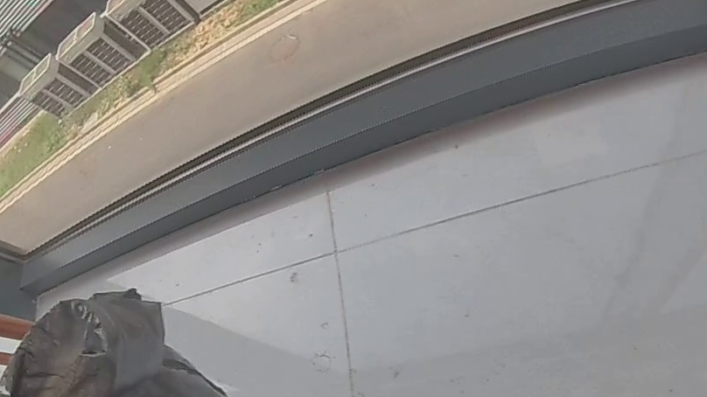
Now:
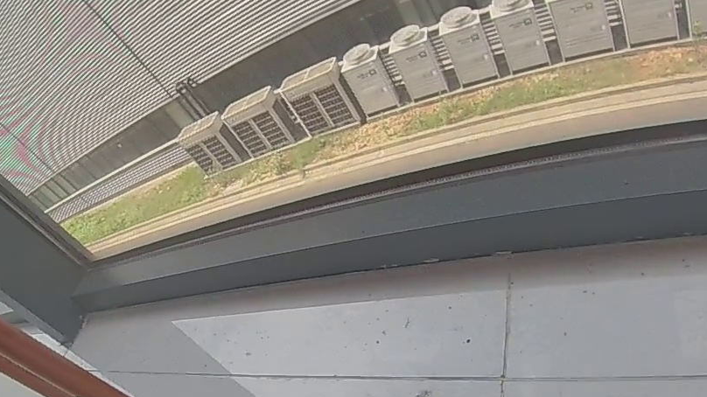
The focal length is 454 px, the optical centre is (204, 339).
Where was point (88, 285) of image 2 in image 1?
[31, 276]
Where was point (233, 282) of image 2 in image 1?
[145, 239]
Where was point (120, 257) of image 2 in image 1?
[45, 246]
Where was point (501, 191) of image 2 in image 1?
[305, 133]
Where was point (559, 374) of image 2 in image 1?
[365, 240]
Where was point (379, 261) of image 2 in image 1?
[240, 197]
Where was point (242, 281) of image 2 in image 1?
[151, 236]
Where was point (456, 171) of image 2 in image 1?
[274, 123]
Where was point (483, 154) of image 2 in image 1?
[289, 107]
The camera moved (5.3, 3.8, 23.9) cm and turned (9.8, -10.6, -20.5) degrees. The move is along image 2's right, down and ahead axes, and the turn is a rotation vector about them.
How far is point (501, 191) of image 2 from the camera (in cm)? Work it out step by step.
Match in image 1: (305, 133)
Lens distortion: too large to triangulate
Depth by eye: about 38.8 cm
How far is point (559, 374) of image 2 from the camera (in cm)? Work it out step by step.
Match in image 1: (365, 240)
Lens distortion: too large to triangulate
Depth by eye: about 31.3 cm
